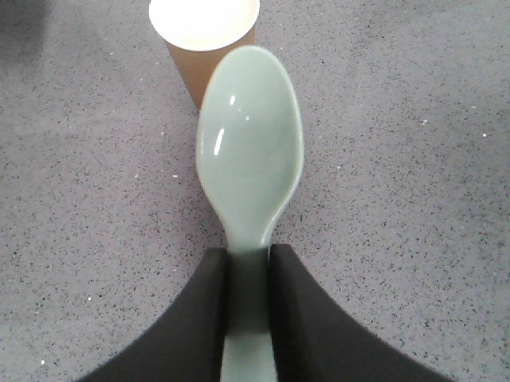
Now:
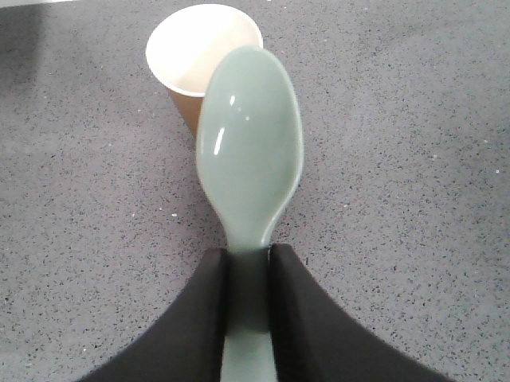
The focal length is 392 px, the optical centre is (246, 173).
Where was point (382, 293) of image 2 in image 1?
[371, 245]
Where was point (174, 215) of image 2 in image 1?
[175, 176]
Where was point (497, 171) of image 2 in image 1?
[484, 135]
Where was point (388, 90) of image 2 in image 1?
[381, 60]
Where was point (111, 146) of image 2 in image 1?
[115, 113]
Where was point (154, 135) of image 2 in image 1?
[156, 102]
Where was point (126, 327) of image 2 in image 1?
[129, 277]
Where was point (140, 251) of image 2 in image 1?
[143, 209]
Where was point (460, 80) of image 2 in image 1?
[451, 51]
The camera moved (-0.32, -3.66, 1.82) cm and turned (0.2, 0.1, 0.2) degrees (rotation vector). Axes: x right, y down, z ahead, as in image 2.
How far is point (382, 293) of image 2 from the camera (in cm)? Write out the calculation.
Same point in image 1: (371, 245)
Lens distortion: small
With the camera's turn undone = (371, 245) rotated by (-0.2, -0.1, -0.2) degrees = (371, 246)
Shift in y = 246 − 293 = -47 px
Pixels from centre = 246 − 173 = 73 px
Depth = (focal length × move down − pixels from centre × move ahead) / shift = (392 × (-3.66) − 73 × 1.82) / (-47) = (-1434.72 − 132.86) / (-47) = -1567.58 / (-47) = 33.4 cm
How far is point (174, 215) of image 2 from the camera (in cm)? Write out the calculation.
Same point in image 1: (175, 176)
Lens distortion: small
With the camera's turn undone = (175, 176) rotated by (-0.2, -0.1, -0.2) degrees = (174, 178)
Shift in y = 178 − 215 = -37 px
Pixels from centre = 178 − 173 = 5 px
Depth = (focal length × move down − pixels from centre × move ahead) / shift = (392 × (-3.66) − 5 × 1.82) / (-37) = (-1434.72 − 9.1) / (-37) = -1443.82 / (-37) = 39.0 cm
